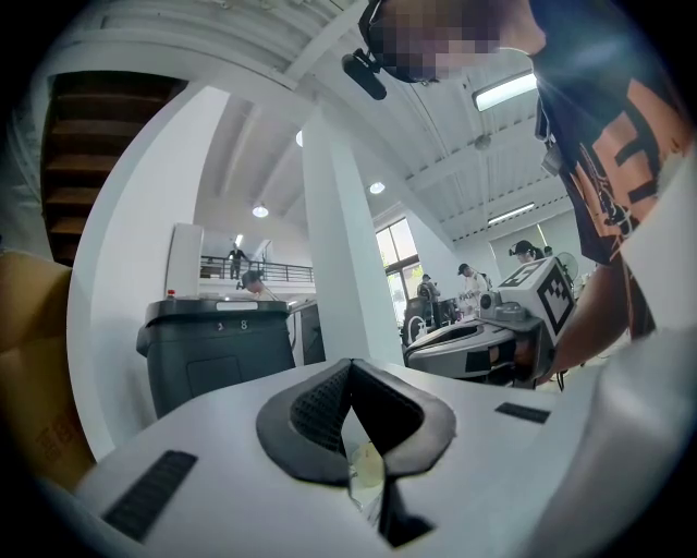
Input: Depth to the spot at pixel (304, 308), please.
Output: 1053mm
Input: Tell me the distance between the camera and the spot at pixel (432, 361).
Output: 133mm
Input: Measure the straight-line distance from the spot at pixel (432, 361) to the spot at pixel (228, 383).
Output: 566mm
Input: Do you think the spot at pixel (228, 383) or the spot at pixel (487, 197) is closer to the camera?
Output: The spot at pixel (228, 383)
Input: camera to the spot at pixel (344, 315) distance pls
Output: 587mm
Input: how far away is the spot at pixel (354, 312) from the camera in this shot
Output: 550mm
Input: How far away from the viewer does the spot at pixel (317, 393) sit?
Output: 74mm
